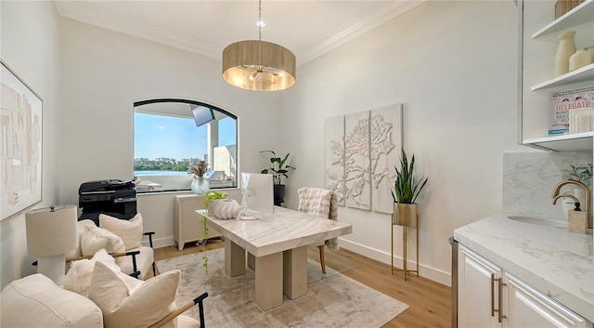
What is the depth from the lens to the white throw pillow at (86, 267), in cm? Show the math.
Edges: (66, 289), (111, 255)
Actual span across the line of sight ≈ 27.8 cm
Span in pixels = sqrt((111 - 66)^2 + (289 - 255)^2) = 56 px
Focal length ≈ 240 px
Depth = focal length * actual span / span in pixels = 240 * 27.8 / 56 = 119.1 cm
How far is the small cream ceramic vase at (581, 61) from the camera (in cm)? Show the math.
Edges: (568, 68), (593, 59)
Actual span across the line of sight ≈ 15.2 cm
Span in pixels = sqrt((593 - 568)^2 + (68 - 59)^2) = 27 px
Depth = focal length * actual span / span in pixels = 240 * 15.2 / 27 = 135.1 cm
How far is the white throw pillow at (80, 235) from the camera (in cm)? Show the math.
Edges: (86, 219), (68, 259)
Actual span across the line of sight ≈ 36.7 cm
Span in pixels = sqrt((86 - 68)^2 + (259 - 219)^2) = 44 px
Depth = focal length * actual span / span in pixels = 240 * 36.7 / 44 = 200.2 cm
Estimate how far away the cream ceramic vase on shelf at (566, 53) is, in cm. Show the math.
Edges: (569, 31), (559, 76)
Actual span across the line of sight ≈ 27.8 cm
Span in pixels = sqrt((569 - 559)^2 + (76 - 31)^2) = 46 px
Depth = focal length * actual span / span in pixels = 240 * 27.8 / 46 = 145.0 cm
